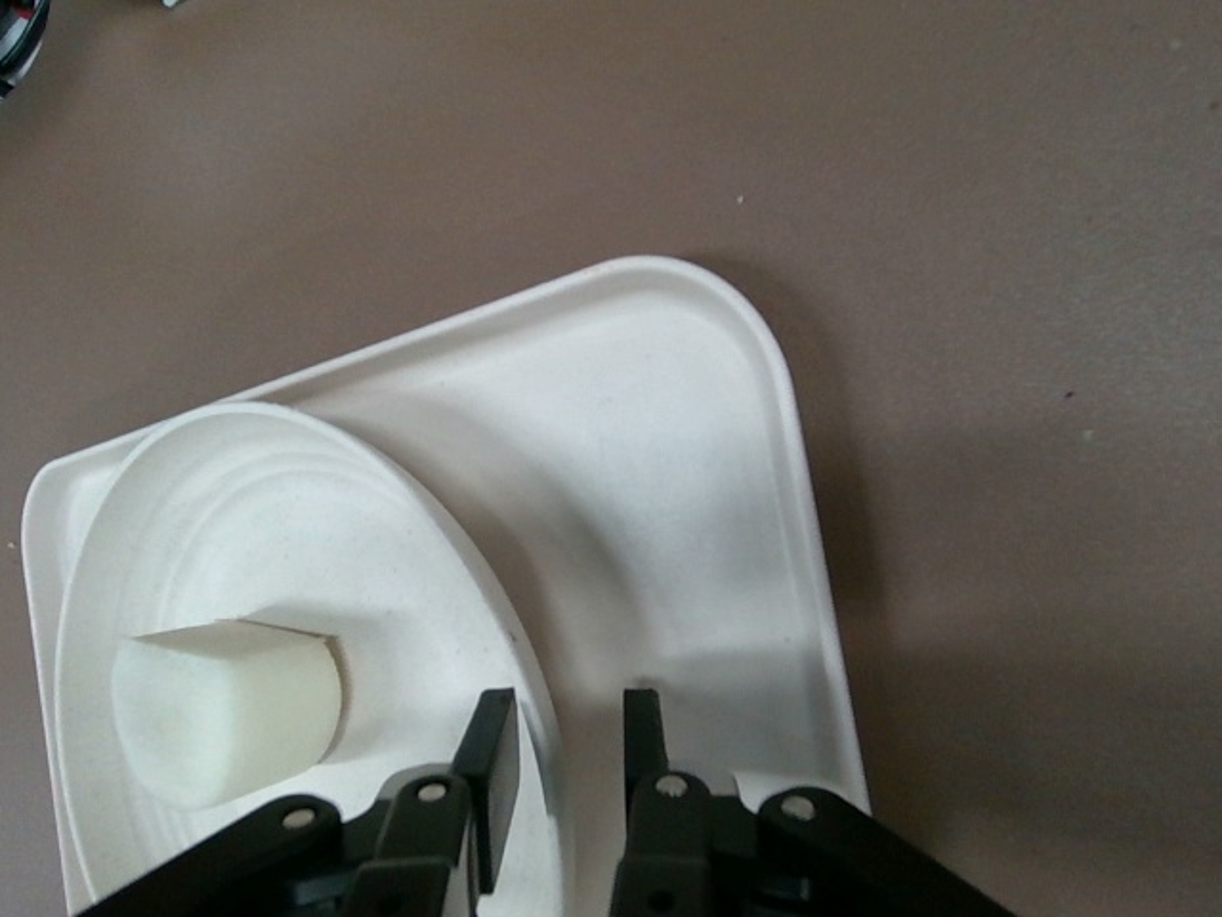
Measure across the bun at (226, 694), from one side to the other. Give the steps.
Actual span ≈ 4.6 cm
Edge pixels: (214, 624), (245, 793)
Span in the image = √((245 - 214)² + (793 - 624)²) = 172 px
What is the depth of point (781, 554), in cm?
14.9
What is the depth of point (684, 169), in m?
0.160
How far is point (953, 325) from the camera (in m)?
0.136
